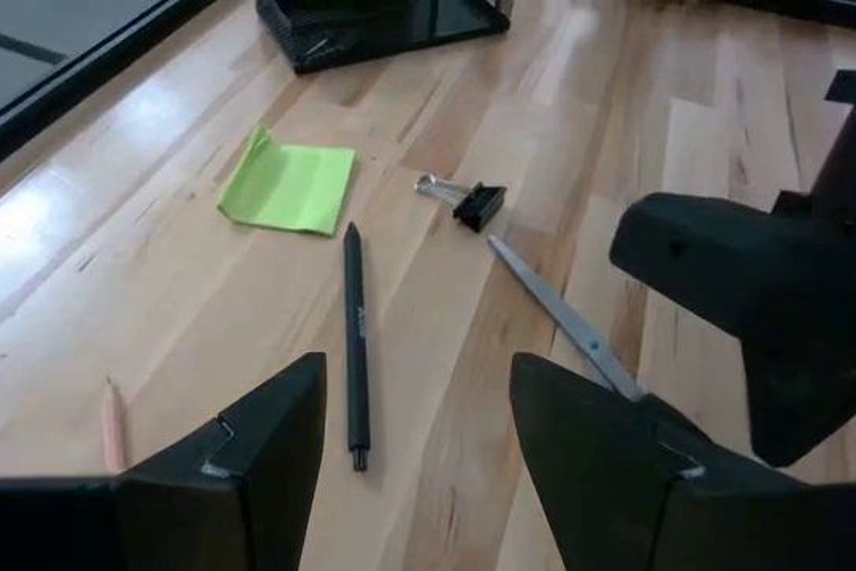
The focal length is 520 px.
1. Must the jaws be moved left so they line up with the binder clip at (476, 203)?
No.
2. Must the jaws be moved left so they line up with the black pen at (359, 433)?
Yes.
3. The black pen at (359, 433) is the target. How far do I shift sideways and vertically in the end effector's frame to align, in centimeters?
2.1cm left; 8.7cm down.
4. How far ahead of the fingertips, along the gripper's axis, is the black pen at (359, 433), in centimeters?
Around 10.1cm.
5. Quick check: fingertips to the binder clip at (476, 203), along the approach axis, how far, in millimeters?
Around 223mm.
